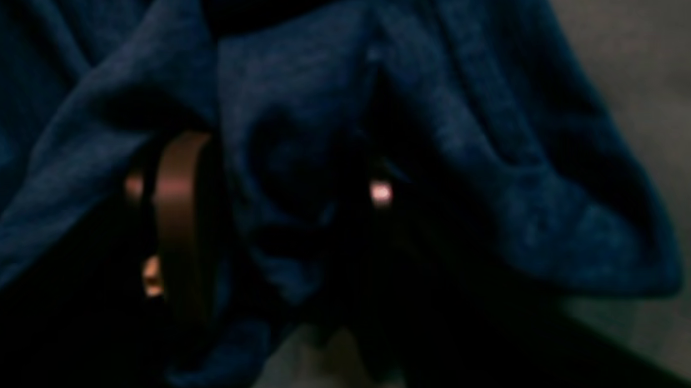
Is the t-shirt at (x=279, y=99) at less than 0.04 m from the camera?
nope
I'm wondering how far pixel (x=532, y=151) is from the t-shirt at (x=279, y=99).
approximately 0.049 m
What's the z-distance of pixel (x=634, y=231) from the camera?
approximately 0.094 m
Pixel (x=185, y=246) — depth?
approximately 0.077 m
How far away from the viewer does pixel (x=678, y=357) sit?
approximately 0.103 m
What distance is pixel (x=511, y=141) from the camera at?
approximately 0.094 m
From this vantage point, how far off is pixel (x=532, y=151)?
approximately 0.094 m
Determine whether pixel (x=342, y=82) is positioned at a distance of less than 0.04 m from the camera.
nope
